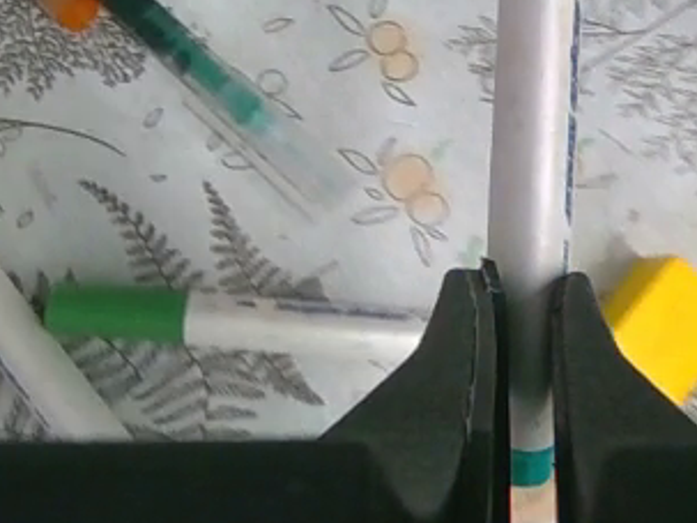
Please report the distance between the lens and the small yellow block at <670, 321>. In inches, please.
9.3 inches
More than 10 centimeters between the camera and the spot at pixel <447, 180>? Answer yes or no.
Yes
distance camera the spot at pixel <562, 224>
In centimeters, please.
13.9 centimeters
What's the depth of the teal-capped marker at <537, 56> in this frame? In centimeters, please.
13.6 centimeters
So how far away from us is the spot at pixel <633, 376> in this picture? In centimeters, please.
9.7 centimeters
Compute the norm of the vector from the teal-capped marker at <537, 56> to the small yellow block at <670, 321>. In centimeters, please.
12.2 centimeters
